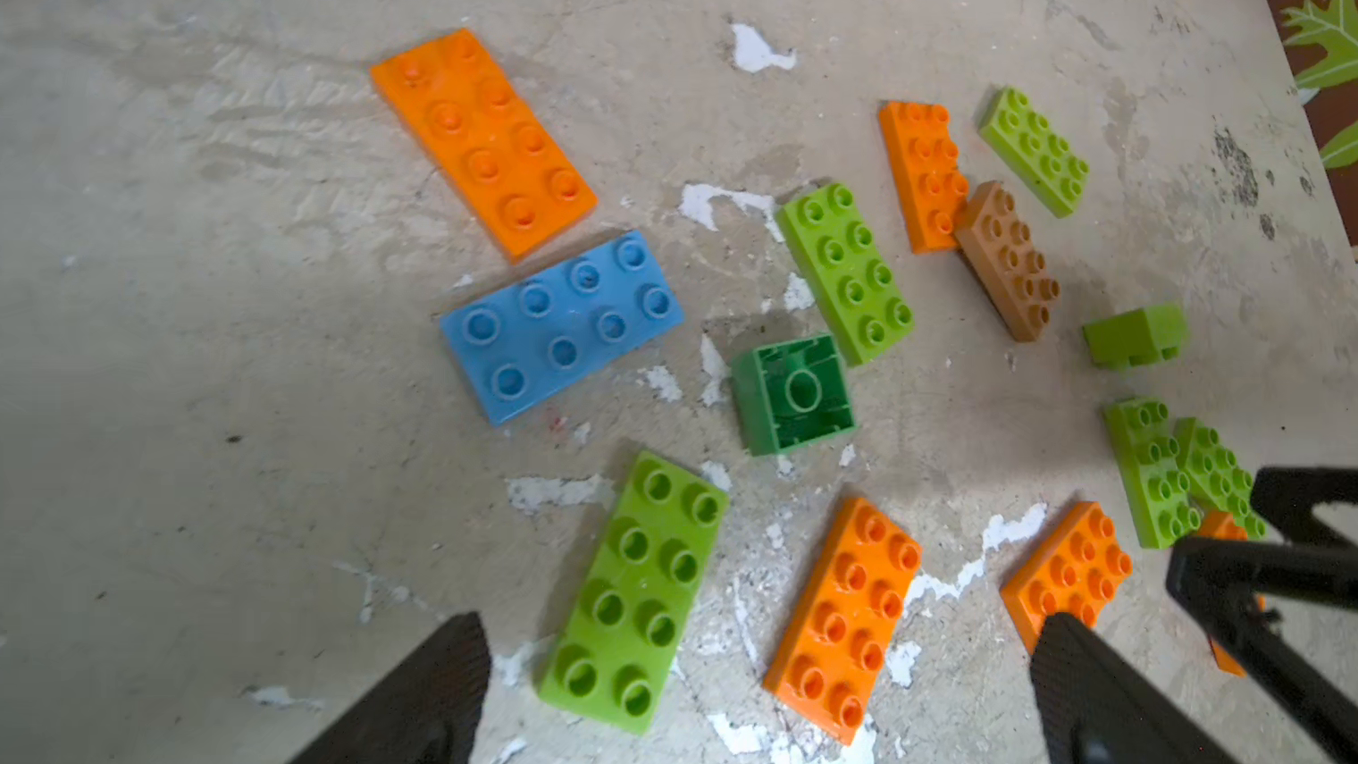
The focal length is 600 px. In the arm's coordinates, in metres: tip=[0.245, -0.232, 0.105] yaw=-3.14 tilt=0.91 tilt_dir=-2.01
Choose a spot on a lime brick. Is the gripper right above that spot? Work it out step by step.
Lime brick: pixel (632, 590)
Spot straight below the gripper: (625, 599)
Offset right in the image ≈ 0.002 m
Offset up in the image ≈ 0.002 m
Image right, in the arm's axes = (cos(yaw), sin(yaw)) = (cos(-3.14), sin(-3.14)) = (-1.000, -0.002)
Image up, in the arm's axes = (-sin(yaw), cos(yaw)) = (0.002, -1.000)
Move = offset right × image right + offset up × image up = 0.002 × (-1.000, -0.002) + 0.002 × (0.002, -1.000) = (-0.002, -0.002) m
New position = tip + move = (0.245, -0.232) + (-0.002, -0.002) = (0.243, -0.234) m
Length of the move = √((-0.002)² + (-0.002)²) = 0.003 m
Lined up (within 0.02 m)? 0.003 < 0.02, so yes
